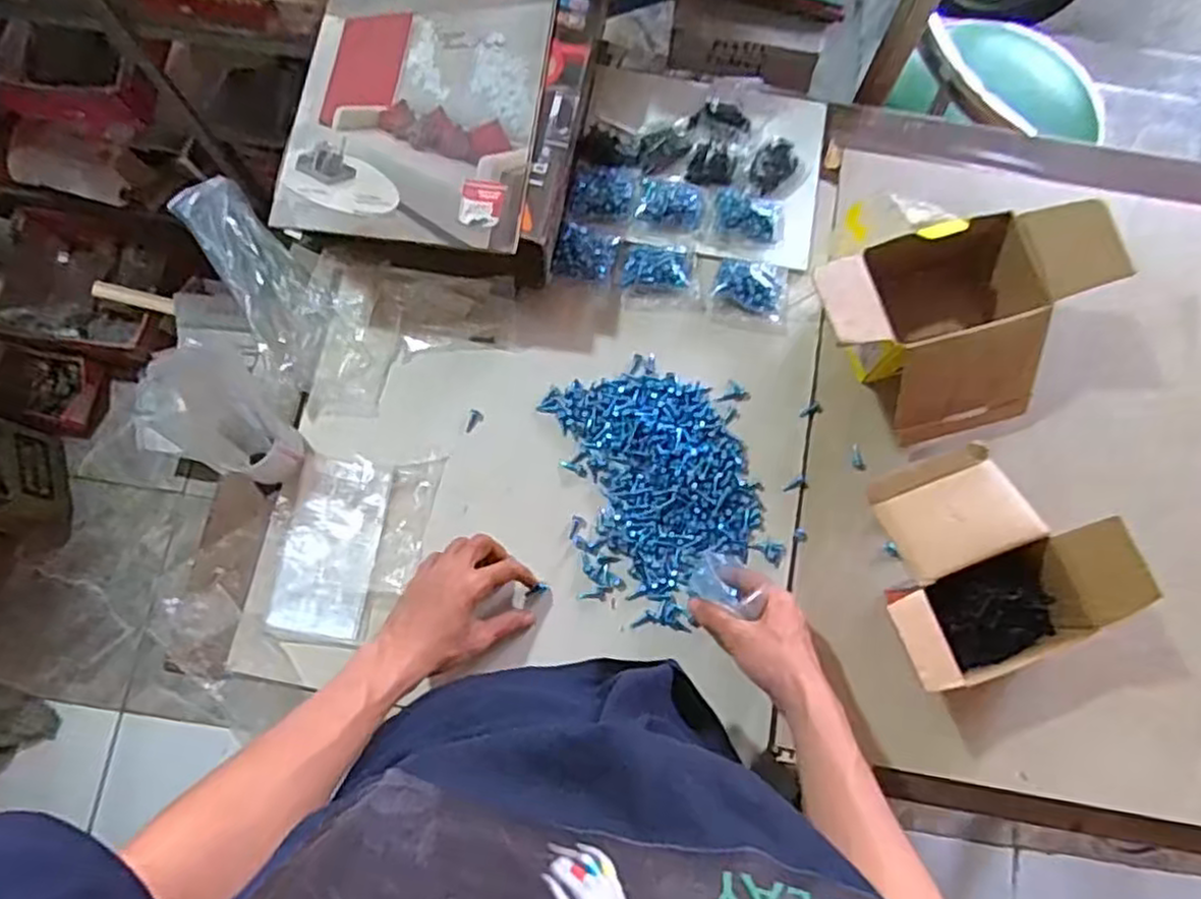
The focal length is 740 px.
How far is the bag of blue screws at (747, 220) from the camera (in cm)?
73.1
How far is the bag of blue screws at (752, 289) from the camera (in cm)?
72.1
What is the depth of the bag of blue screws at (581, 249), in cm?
71.7
